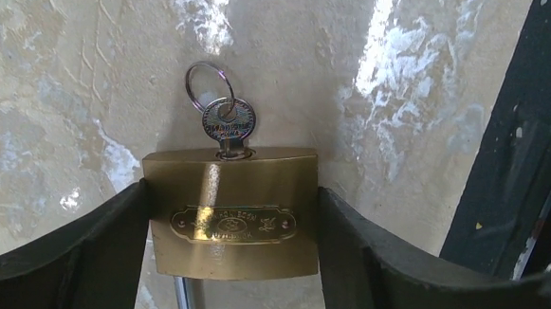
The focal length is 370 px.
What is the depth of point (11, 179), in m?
0.162
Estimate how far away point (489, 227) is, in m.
0.151
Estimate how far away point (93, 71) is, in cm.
14.7
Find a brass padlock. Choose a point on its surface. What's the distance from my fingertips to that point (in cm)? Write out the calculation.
Where the fingertips would meet: at (233, 195), depth ≈ 14.8 cm
Brass padlock: at (235, 207), depth ≈ 13.7 cm
Forward = object depth − fingertip depth = 13.7 − 14.8 = -1.1 cm
Right of the fingertips ≈ 0.2 cm
Down from the fingertips ≈ 0.2 cm
Distance = √(forward² + right² + down²) = √((-1.1)² + 0.2² + 0.2²) = 1.1 cm
